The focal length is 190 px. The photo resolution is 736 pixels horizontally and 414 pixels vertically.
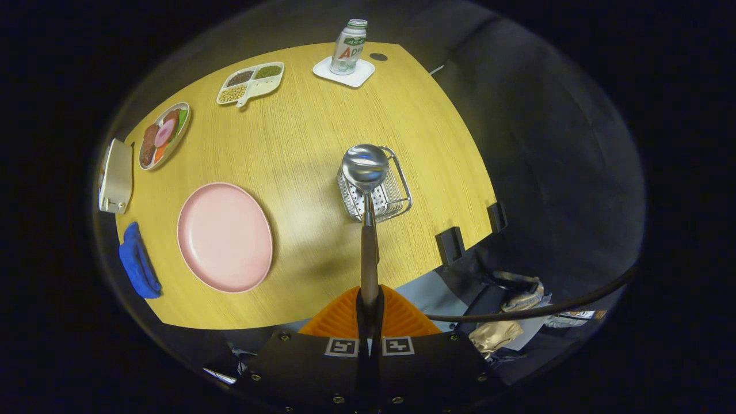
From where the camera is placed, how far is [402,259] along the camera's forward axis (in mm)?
339

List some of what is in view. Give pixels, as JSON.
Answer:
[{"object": "spoon", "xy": [364, 167]}, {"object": "wire cutlery holder", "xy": [377, 193]}]

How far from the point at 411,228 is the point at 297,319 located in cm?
29.7

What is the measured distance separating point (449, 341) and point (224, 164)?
408 millimetres

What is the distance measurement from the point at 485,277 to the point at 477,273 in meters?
0.11

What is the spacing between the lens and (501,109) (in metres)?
0.48

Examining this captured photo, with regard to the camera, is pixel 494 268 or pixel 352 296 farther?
pixel 494 268

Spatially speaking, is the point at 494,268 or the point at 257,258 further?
the point at 494,268

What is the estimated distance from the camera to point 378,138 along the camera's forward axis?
14.09 inches

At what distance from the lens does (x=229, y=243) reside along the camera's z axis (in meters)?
0.26

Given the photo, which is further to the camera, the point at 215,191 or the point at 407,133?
the point at 407,133

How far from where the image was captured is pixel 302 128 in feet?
1.05

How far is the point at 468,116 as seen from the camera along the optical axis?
64.5 cm

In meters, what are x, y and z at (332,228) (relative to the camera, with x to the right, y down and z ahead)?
(-0.060, 0.042, 0.313)

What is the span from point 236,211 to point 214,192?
0.200 ft

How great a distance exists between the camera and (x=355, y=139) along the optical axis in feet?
1.13

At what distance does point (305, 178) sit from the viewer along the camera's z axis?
312mm

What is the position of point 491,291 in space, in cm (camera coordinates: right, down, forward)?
(71.6, 55.0, 81.5)
